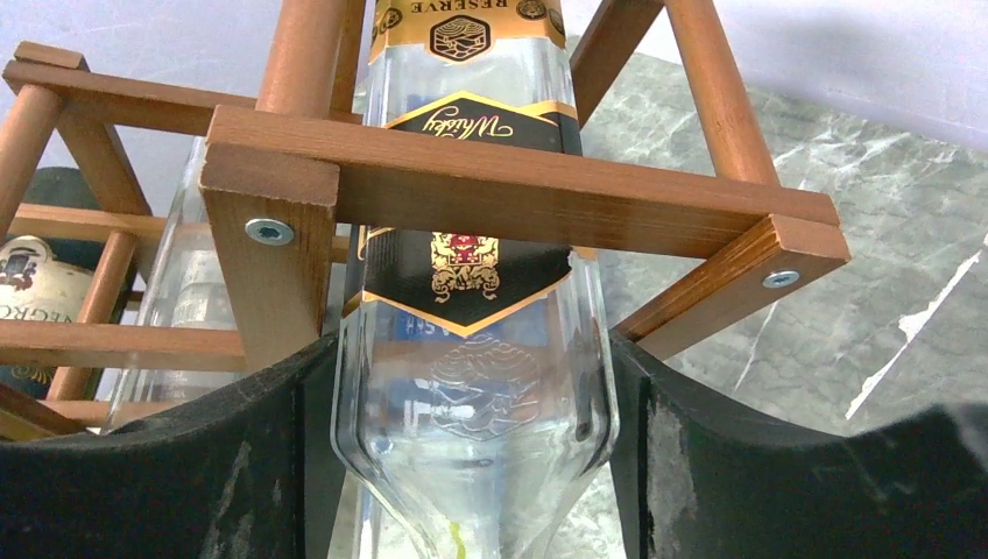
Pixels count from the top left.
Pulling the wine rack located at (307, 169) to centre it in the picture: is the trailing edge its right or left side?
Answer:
Left.
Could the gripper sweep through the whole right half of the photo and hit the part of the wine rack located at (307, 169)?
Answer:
No.
